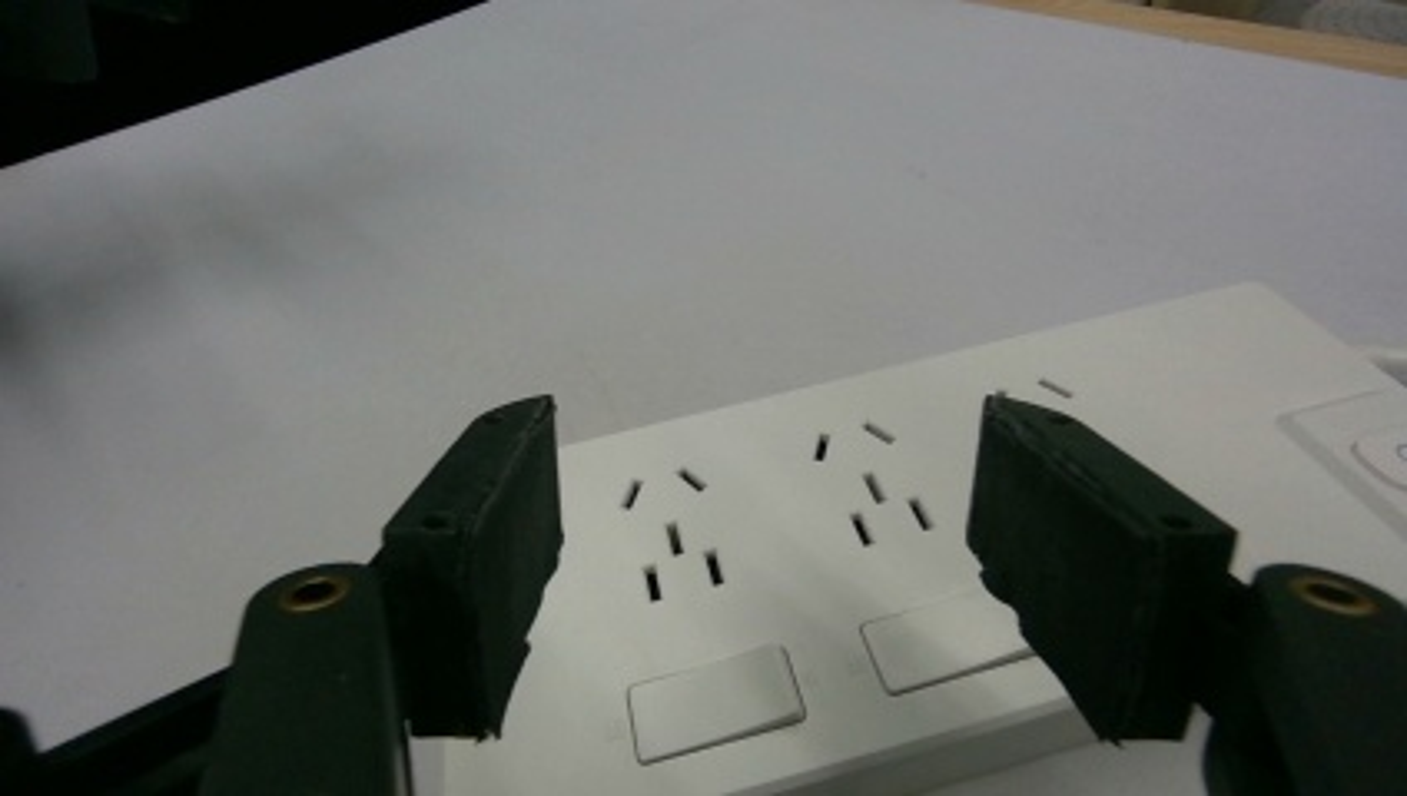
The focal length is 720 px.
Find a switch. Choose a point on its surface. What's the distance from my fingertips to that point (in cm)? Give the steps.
Where the fingertips would meet: at (759, 439), depth ≈ 11.2 cm
Switch: at (725, 701), depth ≈ 12.5 cm
Forward = object depth - fingertip depth = 12.5 - 11.2 = 1.3 cm
Right of the fingertips ≈ -0.5 cm
Down from the fingertips ≈ 4.6 cm
Total distance = √(forward² + right² + down²) = √(1.3² + (-0.5)² + 4.6²) = 4.8 cm
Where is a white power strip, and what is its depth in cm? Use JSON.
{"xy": [778, 651], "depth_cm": 13.0}
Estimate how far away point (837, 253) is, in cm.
25.4
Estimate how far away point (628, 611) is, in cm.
13.9
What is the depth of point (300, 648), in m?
0.059
